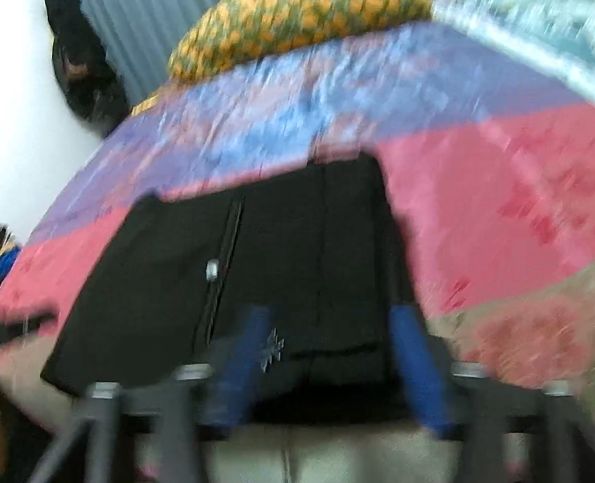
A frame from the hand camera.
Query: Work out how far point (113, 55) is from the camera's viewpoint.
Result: ~1917mm
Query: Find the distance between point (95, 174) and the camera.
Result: ~667mm
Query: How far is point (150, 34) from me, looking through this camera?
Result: ~1836mm
